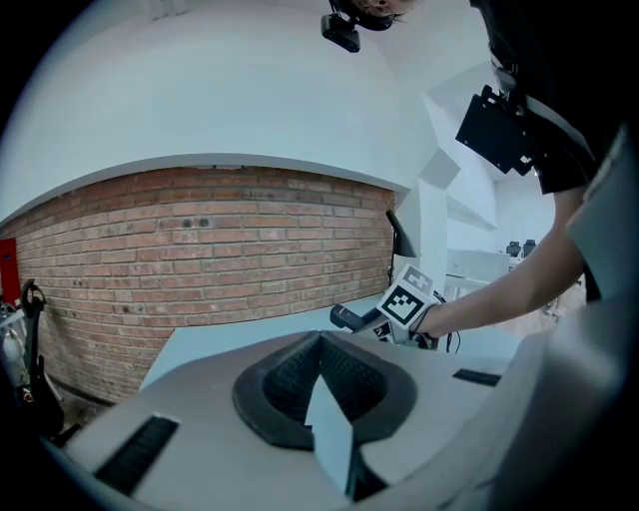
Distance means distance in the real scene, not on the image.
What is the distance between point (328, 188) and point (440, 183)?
2.687 ft

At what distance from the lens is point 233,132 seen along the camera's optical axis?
0.394 m

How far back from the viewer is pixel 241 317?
59.7 cm

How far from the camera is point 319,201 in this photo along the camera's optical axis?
2.291 feet

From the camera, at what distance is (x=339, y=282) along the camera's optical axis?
79.0 cm

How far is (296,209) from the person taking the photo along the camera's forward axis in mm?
656

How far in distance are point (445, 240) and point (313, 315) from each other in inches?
41.93

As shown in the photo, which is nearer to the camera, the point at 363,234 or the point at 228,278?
the point at 228,278

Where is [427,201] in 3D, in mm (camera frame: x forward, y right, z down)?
(796, 674, -335)

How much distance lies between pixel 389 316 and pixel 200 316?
71.4 centimetres

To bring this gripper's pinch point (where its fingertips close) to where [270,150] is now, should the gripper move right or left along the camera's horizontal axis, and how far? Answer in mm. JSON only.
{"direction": "left", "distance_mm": 182}

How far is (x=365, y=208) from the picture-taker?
81.7cm

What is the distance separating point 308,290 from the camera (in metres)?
0.717

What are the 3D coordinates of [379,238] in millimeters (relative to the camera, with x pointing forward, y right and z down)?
(882, 367, -102)

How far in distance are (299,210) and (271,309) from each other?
1.551ft

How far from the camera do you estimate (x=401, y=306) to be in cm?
21.5

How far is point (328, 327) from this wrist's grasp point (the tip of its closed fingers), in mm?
540

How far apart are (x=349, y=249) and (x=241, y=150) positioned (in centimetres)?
65.6

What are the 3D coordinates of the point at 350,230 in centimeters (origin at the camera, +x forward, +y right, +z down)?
(78.7, 16.6, -13.1)

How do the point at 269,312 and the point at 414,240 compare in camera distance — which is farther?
the point at 414,240

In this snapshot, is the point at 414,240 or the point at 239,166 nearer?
the point at 239,166

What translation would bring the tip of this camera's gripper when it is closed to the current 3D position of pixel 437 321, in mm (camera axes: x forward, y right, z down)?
(91, 188, 59)

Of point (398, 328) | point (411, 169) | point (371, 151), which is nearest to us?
point (398, 328)

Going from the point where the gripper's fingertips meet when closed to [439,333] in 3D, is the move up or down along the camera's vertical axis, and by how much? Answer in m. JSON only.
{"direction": "down", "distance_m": 0.085}

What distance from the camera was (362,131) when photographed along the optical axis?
0.604 m

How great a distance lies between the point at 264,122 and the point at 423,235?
0.979 m

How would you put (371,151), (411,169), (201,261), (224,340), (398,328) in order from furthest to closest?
(411,169)
(371,151)
(201,261)
(224,340)
(398,328)
